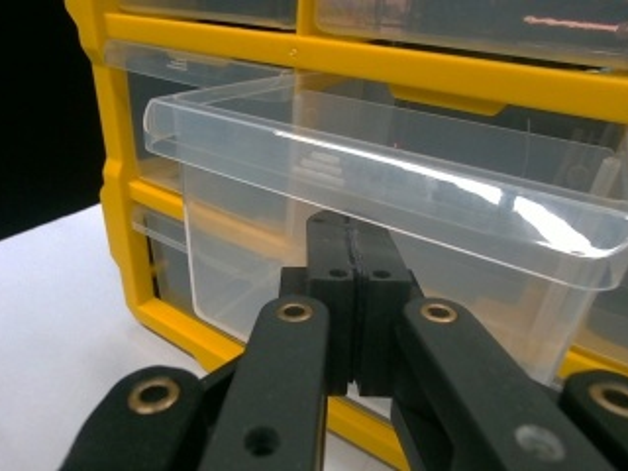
> how about pixel [587, 330], is it farther than 8.3 centimetres from the camera
True or false?
True
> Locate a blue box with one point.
Not in this picture
> Measure the straight-line distance from pixel [566, 79] to the pulled-out drawer at [403, 197]. (in centimeters)
7.9
